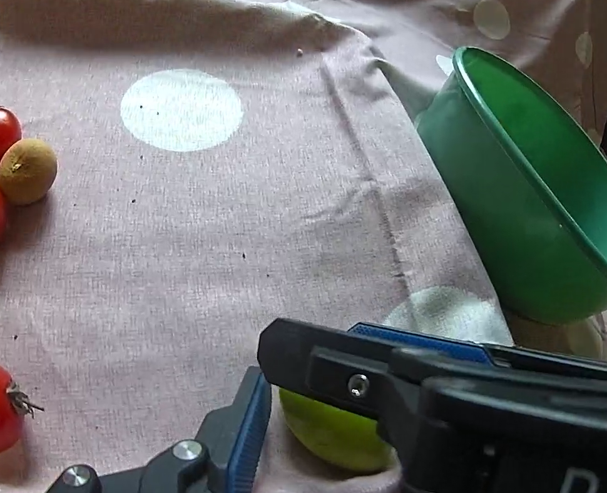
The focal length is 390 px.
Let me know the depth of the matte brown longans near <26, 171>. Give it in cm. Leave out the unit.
11.4
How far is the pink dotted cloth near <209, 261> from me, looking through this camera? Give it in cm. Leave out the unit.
14.8
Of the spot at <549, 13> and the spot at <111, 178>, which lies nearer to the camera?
spot at <111, 178>
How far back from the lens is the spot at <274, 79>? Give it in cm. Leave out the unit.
22.3
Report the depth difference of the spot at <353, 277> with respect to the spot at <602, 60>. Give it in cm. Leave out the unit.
-29.8
